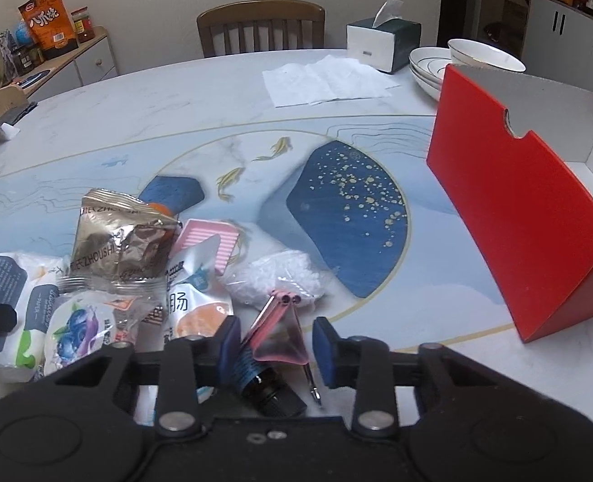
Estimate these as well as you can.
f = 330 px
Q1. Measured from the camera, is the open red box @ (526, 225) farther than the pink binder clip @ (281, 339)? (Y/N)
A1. Y.

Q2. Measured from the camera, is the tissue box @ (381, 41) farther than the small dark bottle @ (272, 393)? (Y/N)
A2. Y.

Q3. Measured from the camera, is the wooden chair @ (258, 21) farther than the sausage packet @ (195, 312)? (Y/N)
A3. Y.

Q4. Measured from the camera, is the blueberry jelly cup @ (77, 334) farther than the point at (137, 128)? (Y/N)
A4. N.

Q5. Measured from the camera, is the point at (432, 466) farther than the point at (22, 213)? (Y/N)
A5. N.

